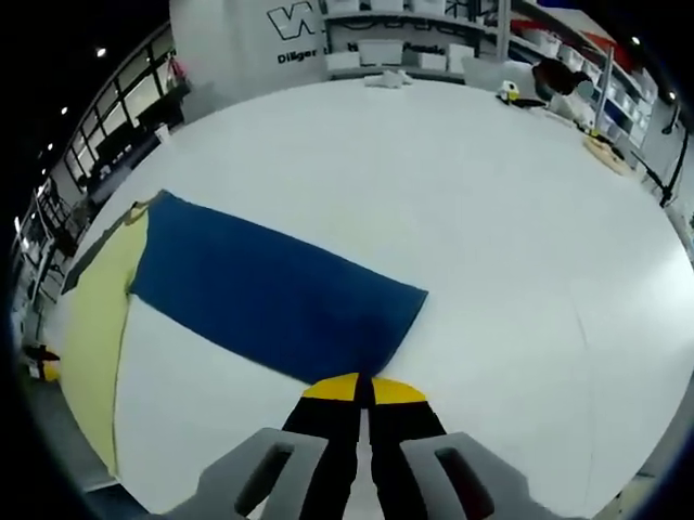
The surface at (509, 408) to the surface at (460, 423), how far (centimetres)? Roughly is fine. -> 4 centimetres
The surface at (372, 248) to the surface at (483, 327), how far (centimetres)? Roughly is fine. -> 10 centimetres
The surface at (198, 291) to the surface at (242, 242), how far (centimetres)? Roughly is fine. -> 6 centimetres
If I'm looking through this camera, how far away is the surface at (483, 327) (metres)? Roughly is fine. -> 0.14 metres
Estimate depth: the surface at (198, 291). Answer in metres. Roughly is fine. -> 0.17 metres
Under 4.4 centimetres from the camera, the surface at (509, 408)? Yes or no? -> no
